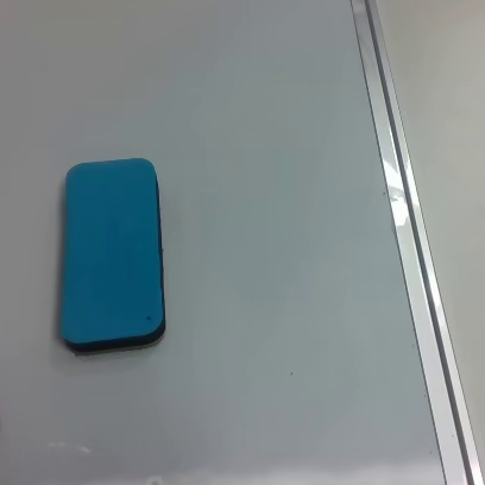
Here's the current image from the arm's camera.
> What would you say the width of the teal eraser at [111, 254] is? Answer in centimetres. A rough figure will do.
5 cm
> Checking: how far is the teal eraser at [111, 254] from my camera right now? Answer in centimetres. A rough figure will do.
38 cm
